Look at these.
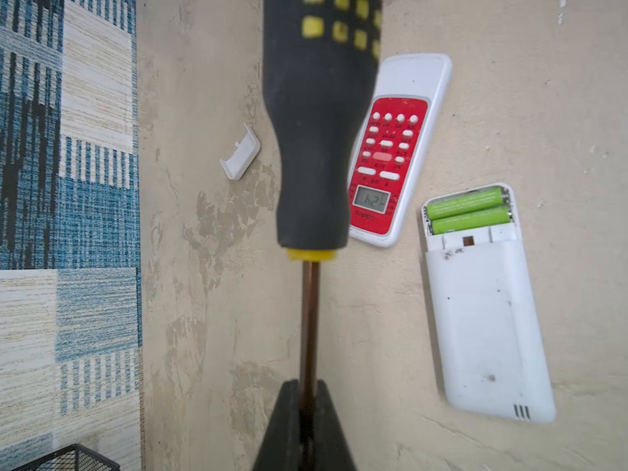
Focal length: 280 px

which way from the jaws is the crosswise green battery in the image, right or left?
right

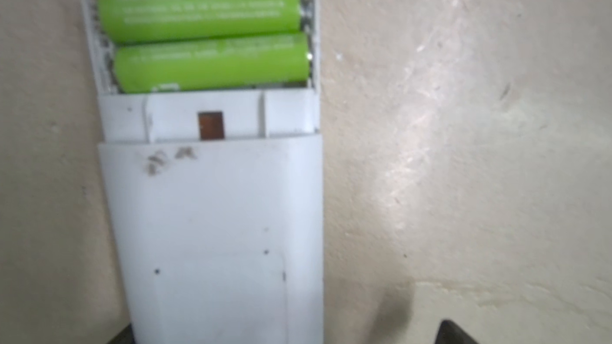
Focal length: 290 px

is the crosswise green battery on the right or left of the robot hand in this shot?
left

